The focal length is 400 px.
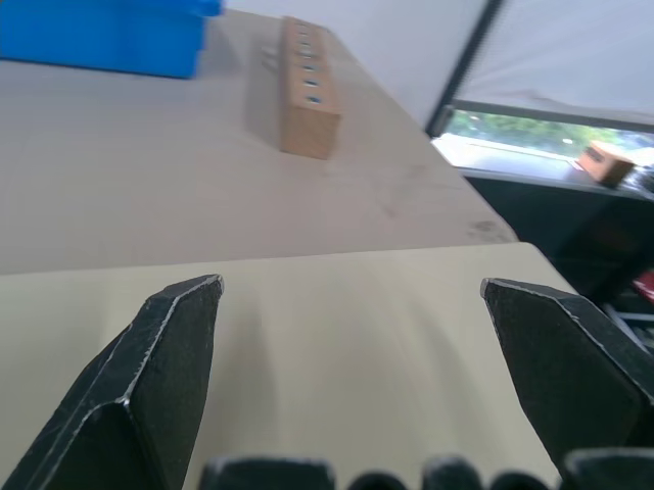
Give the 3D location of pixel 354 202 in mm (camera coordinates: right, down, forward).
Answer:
(19, -28, 258)

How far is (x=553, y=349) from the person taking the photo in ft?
0.25

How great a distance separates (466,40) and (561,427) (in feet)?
3.16

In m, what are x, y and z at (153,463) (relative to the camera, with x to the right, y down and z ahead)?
(-0.026, 0.034, 0.062)

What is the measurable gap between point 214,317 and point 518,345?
68 mm

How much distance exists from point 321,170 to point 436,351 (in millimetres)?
155

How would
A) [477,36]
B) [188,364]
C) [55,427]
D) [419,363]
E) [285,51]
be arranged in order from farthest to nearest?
[477,36]
[285,51]
[419,363]
[188,364]
[55,427]

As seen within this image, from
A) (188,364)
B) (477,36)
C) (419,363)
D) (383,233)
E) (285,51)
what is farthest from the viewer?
(477,36)

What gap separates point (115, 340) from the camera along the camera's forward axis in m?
0.07

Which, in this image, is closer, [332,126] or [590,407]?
[590,407]

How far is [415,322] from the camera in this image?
17.2 cm

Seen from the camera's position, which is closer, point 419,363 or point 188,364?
point 188,364

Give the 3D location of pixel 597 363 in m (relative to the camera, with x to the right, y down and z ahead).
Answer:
(0.044, 0.019, 0.064)

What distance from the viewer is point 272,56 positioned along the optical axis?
41.4 centimetres

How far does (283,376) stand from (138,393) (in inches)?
3.12

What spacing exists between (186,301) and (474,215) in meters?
0.26

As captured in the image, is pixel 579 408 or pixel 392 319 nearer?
pixel 579 408

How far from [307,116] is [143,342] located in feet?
0.74

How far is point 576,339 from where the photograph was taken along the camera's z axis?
6.9 centimetres

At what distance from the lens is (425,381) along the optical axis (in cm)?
14.5

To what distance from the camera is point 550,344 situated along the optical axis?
0.249ft

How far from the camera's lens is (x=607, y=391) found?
63 mm

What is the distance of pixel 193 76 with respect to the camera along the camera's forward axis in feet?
1.07
